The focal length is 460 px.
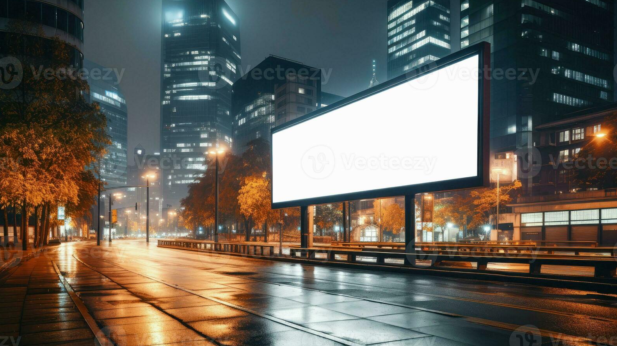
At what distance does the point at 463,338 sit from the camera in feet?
22.4

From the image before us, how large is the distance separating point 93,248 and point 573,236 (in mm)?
55892

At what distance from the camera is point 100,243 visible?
72.2 meters

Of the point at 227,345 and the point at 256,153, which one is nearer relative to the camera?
the point at 227,345

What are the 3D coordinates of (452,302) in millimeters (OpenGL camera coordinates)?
(3280, -2934, -10641)

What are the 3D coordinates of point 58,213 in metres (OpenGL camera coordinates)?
(-31.18, -5.05, -57.07)

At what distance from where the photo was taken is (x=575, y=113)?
253 feet

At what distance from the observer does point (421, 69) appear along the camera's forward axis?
19.2m

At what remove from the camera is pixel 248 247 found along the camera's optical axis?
3509 cm

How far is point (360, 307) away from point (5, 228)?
5108 centimetres

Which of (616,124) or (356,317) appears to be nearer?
(356,317)

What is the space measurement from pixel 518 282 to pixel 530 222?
179 ft

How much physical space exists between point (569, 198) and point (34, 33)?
197 feet

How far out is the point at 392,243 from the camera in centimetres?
3511

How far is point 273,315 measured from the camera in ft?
28.9

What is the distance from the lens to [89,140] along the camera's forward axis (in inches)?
1472

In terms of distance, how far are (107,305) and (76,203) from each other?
31777 mm

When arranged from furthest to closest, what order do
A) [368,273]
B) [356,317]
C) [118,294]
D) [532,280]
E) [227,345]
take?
[368,273], [532,280], [118,294], [356,317], [227,345]

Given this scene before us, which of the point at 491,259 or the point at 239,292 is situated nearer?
the point at 239,292

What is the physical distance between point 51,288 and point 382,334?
10498 mm

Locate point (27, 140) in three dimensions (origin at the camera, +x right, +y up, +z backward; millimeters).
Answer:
(-19537, 2240, -31786)

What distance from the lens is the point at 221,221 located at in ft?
257

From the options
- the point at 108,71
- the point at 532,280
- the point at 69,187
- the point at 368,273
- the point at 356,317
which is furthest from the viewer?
the point at 108,71
